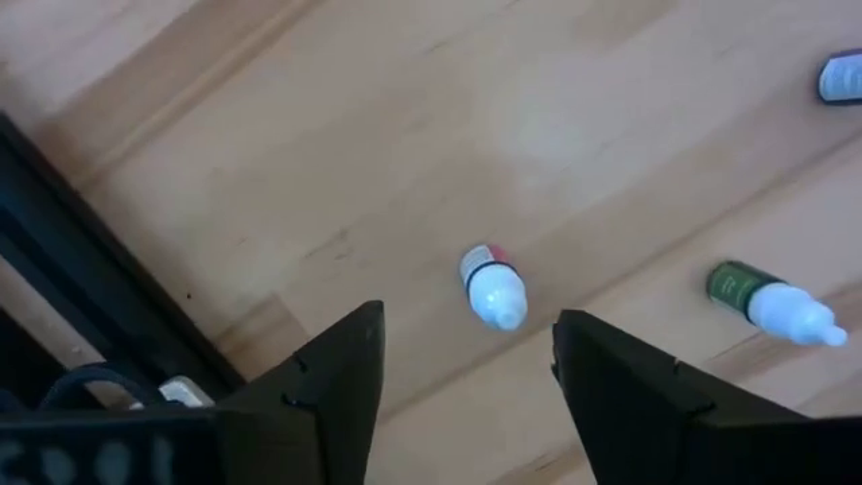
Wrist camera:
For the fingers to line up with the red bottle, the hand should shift 7 millimetres to the right.
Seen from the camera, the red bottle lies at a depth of 134 millimetres.
